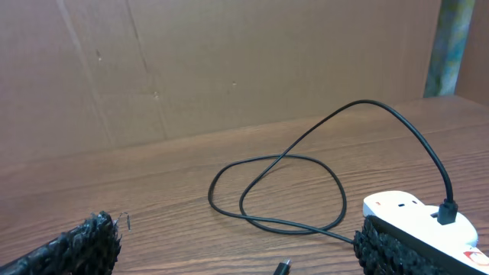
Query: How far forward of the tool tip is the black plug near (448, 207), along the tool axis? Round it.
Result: around 0.05 m
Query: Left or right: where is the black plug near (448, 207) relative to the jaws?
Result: right
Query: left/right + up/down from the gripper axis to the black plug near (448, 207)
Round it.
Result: right by 0.12 m, down by 0.03 m
